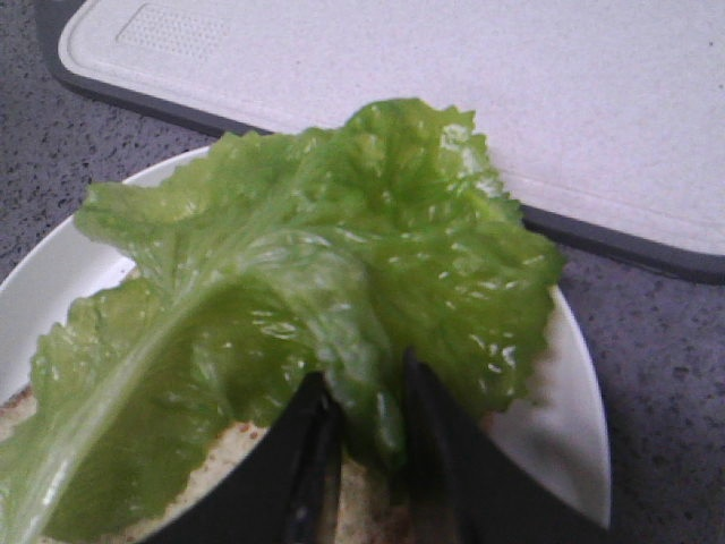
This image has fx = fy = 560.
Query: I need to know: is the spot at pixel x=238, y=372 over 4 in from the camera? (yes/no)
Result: Yes.
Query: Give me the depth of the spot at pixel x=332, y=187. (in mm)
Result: That's 133 mm.
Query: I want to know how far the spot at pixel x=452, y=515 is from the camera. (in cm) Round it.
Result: I'd say 7 cm.
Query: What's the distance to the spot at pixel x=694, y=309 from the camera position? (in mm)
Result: It's about 160 mm away.
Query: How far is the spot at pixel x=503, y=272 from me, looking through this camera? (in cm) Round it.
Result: It's roughly 13 cm from the lens.
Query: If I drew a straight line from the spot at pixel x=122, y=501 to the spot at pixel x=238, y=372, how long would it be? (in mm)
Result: ~42 mm
